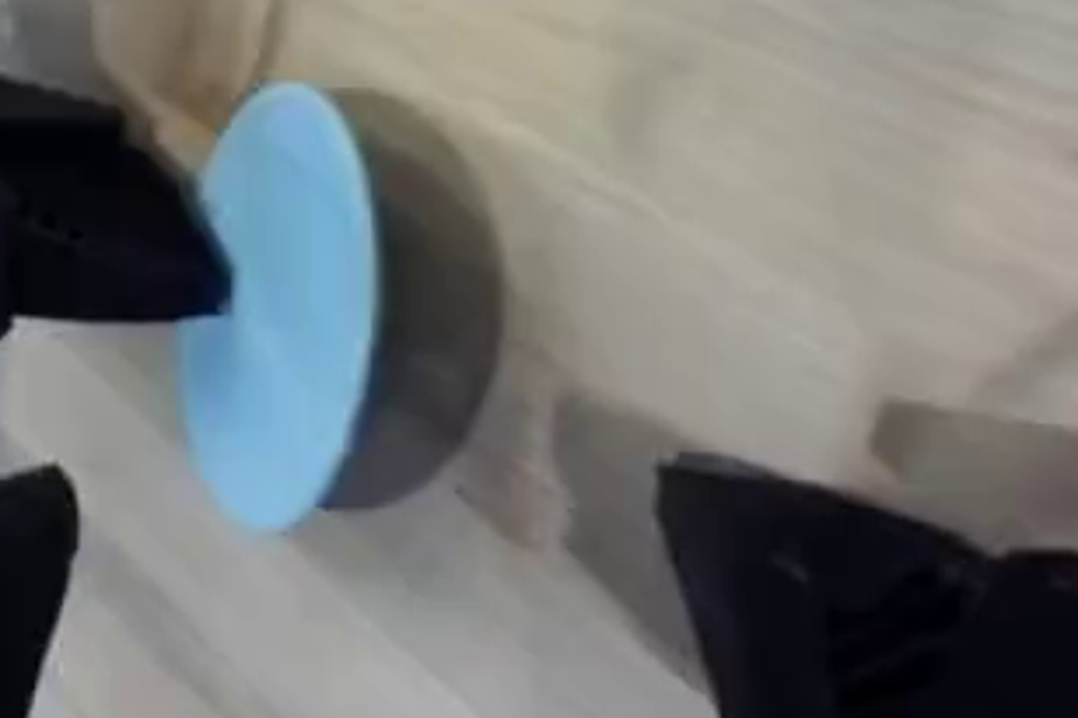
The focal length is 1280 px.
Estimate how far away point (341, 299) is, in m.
0.303
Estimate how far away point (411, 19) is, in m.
0.326
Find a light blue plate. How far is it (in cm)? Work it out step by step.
Position in the image: (278, 359)
Endpoints: (255, 525), (310, 87)
Size in pixels = sqrt((310 - 255)^2 + (525 - 87)^2) = 441 px
Physical size ≈ 11.1 cm
Depth = focal length * physical size / size in pixels = 1280 * 11.1 / 441 = 32.2 cm
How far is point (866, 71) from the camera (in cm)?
25.7
